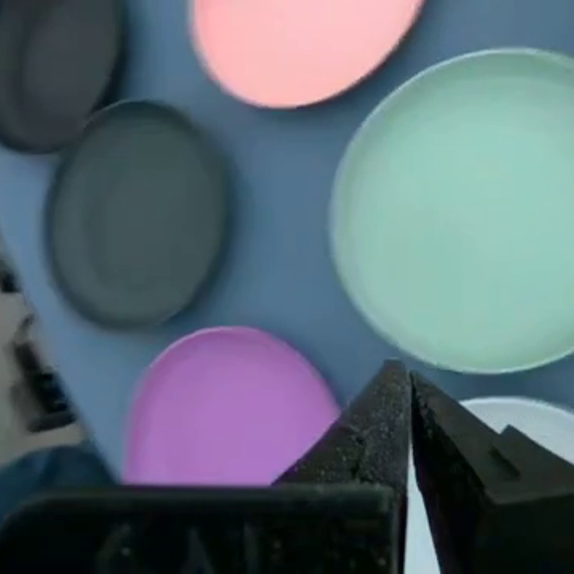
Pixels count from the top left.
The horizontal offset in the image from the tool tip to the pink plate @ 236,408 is 10 cm left.
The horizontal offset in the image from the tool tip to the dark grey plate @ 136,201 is 19 cm left.
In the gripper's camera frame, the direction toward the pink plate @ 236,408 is down.
